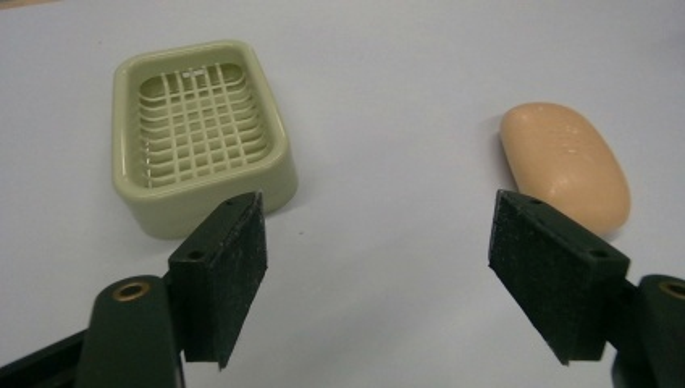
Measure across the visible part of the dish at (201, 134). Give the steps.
Physical span ≈ 8.4 cm
Edges: (113, 160), (278, 112)
Apparent span = √((278 − 113)² + (160 − 112)²) = 172 px
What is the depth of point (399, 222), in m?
0.188
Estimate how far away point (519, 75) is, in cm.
26.9
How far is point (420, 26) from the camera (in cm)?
30.8
